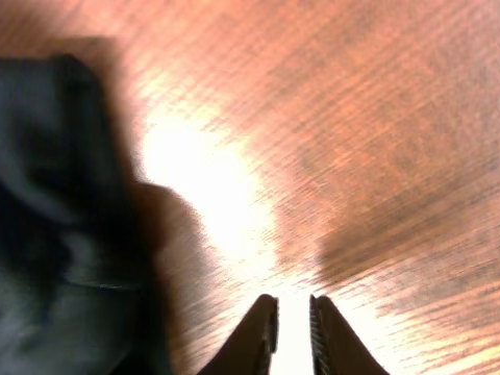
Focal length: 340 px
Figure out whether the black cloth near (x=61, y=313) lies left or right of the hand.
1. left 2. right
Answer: 1
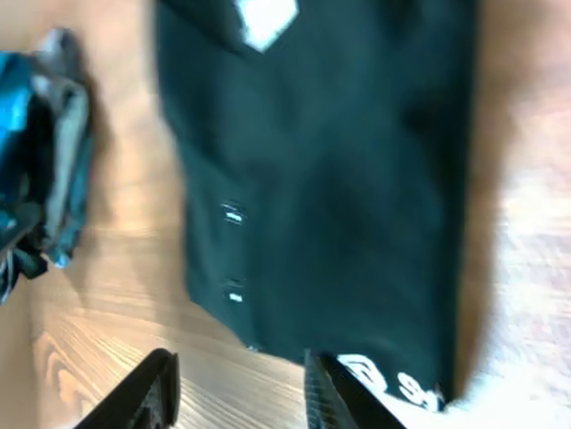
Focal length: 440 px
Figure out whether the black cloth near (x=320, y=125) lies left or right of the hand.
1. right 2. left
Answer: 1
